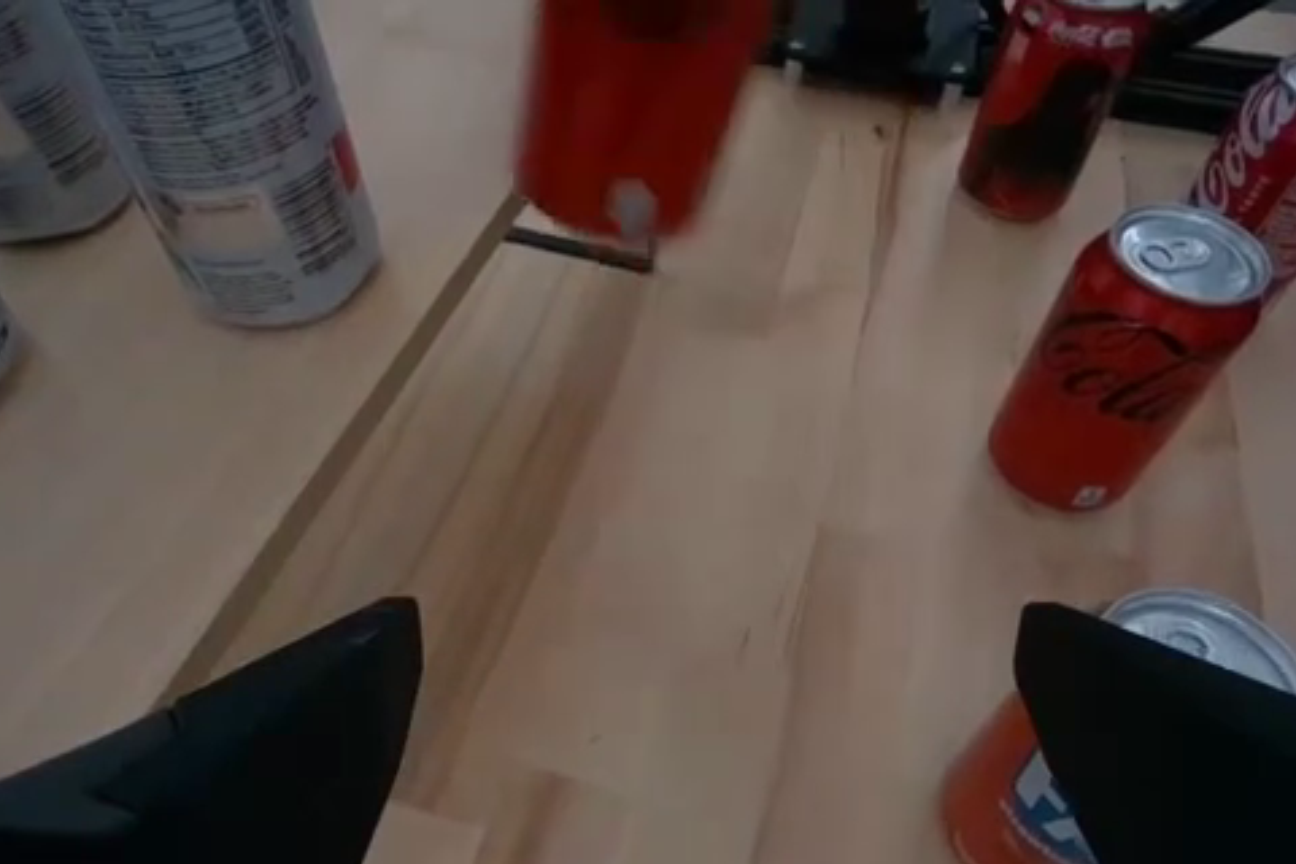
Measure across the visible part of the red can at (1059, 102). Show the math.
True span ≈ 6.1 cm
Edge pixels: (994, 71), (1099, 121)
Span in the image = sqrt((1099 - 994)^2 + (121 - 71)^2) = 116 px
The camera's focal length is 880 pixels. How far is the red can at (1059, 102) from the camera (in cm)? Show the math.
Depth = focal length * true span / span in the image = 880 * 6.1 / 116 = 46.3 cm
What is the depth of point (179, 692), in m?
0.189
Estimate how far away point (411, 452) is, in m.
0.409
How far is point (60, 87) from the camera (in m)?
0.244
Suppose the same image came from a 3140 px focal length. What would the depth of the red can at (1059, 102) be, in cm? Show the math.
Depth = focal length * true span / span in the image = 3140 * 6.1 / 116 = 165.1 cm
